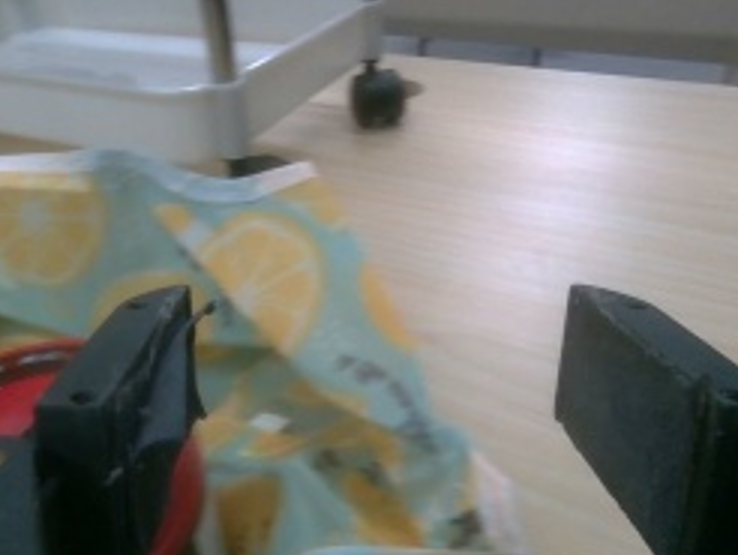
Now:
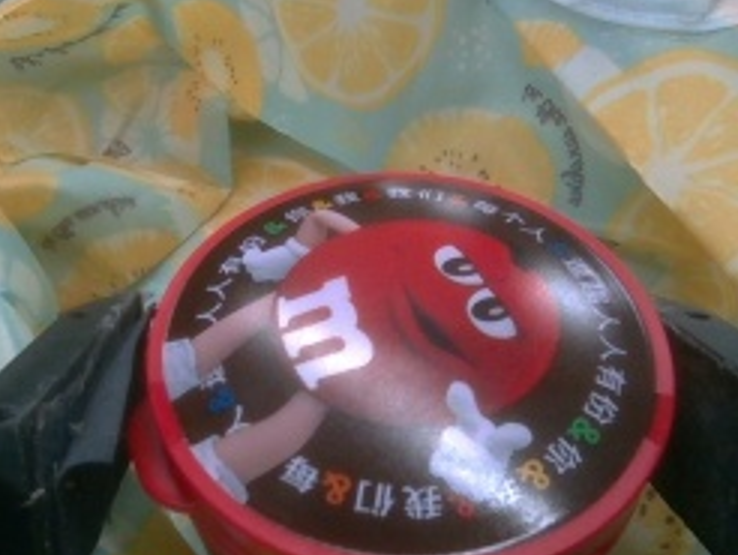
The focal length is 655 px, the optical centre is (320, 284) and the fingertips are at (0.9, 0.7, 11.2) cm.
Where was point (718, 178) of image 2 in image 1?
[272, 293]
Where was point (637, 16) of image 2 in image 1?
[217, 195]
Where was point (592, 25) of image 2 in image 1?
[194, 204]
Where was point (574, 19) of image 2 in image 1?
[184, 202]
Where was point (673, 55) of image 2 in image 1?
[241, 218]
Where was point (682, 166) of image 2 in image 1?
[253, 290]
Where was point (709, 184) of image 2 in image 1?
[268, 299]
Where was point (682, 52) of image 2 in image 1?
[245, 215]
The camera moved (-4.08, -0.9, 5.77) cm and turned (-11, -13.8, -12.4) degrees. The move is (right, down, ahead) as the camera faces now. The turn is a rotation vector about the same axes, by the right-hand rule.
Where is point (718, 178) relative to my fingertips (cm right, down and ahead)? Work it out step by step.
Match in image 1: (272, 293)
Lens distortion: small
Without the rotation = (272, 293) rotated by (11, 13.8, 12.4) degrees = (444, 172)
Parallax in x = 444 − 718 = -274 px
Pixels from centre = 444 − 320 = 124 px
Depth = (focal length × move right − pixels from centre × move ahead) / parallax = (655 × (-4.08) − 124 × 5.77) / (-274) = (-2672.4 − 715.48) / (-274) = -3387.88 / (-274) = 12.4 cm
Right of the camera = (x − centre x) × depth / focal length = (718 − 320) × 12.4 / 655 = 7.5 cm
Down from the camera = (y − centre y) × depth / focal length = (178 − 284) × 12.4 / 655 = -2.0 cm
Offset = (right, down, depth) − fingertips = (7.5, -2.0, 12.4) − (0.9, 0.7, 11.2) = (6.6, -2.7, 1.2) cm
If I closed now, would that point be between the fingertips? no
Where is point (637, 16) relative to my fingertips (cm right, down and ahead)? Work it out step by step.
Match in image 1: (217, 195)
Lens distortion: small
Without the rotation = (217, 195) rotated by (11, 13.8, 12.4) degrees = (410, 59)
Parallax in x = 410 − 637 = -227 px
Pixels from centre = 410 − 320 = 90 px
Depth = (focal length × move right − pixels from centre × move ahead) / parallax = (655 × (-4.08) − 90 × 5.77) / (-227) = (-2672.4 − 519.3) / (-227) = -3191.7 / (-227) = 14.1 cm
Right of the camera = (x − centre x) × depth / focal length = (637 − 320) × 14.1 / 655 = 6.8 cm
Down from the camera = (y − centre y) × depth / focal length = (16 − 284) × 14.1 / 655 = -5.8 cm
Offset = (right, down, depth) − fingertips = (6.8, -5.8, 14.1) − (0.9, 0.7, 11.2) = (5.9, -6.5, 2.9) cm
If I closed now, would that point be between the fingertips? no
